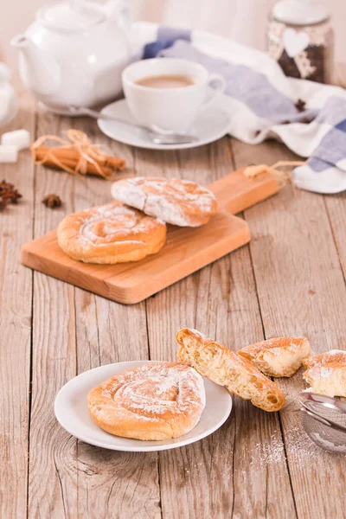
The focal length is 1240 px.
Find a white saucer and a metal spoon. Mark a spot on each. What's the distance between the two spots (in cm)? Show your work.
White saucer: at (101, 438), depth ≈ 97.7 cm
Metal spoon: at (148, 131), depth ≈ 150.9 cm
Offset in the image plane ≈ 29.8 cm
Depth offset = 150.9 - 97.7 = 53.2 cm
Distance = √(offset in the image plane² + depth offset²) = √(29.8² + 53.2²) = 61.0 cm
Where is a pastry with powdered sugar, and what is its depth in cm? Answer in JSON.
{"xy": [168, 199], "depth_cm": 125.5}
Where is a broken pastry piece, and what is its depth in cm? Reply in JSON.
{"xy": [227, 369], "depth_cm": 101.6}
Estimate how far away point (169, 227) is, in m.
1.295
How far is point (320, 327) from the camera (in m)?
1.153
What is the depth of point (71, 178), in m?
1.439
